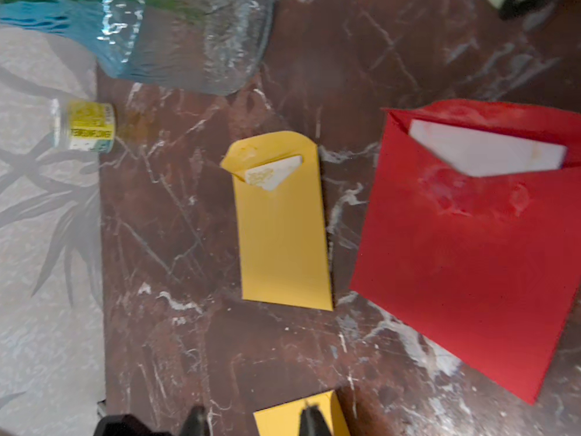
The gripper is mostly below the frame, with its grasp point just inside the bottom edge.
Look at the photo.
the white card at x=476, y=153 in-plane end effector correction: Right by 110 mm; up by 19 mm.
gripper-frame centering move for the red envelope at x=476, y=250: Right by 111 mm; down by 22 mm.
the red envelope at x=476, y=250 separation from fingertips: 153 mm.
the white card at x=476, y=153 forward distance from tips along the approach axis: 122 mm.
